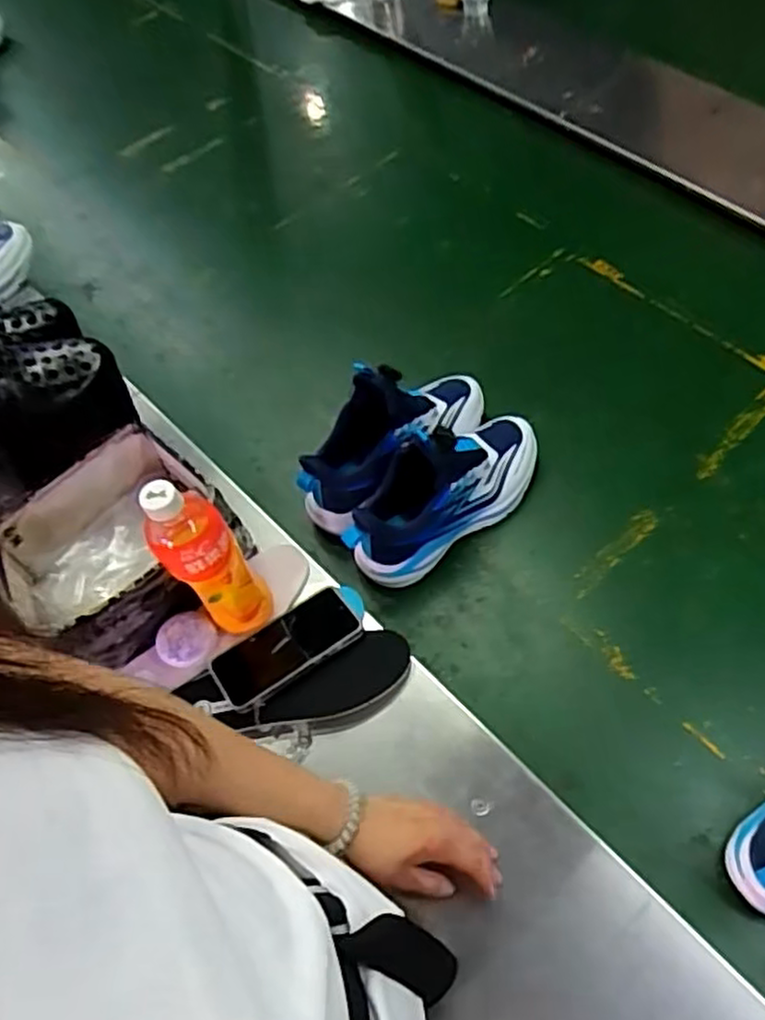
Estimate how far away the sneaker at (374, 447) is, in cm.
81.3
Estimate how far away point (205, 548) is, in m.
0.639
